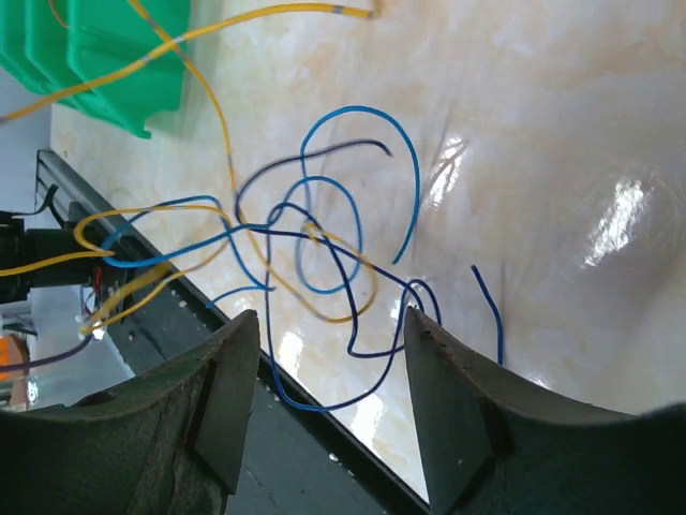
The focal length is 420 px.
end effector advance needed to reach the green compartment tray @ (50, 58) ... 26.9 centimetres
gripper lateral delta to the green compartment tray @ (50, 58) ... left: 23.6 centimetres
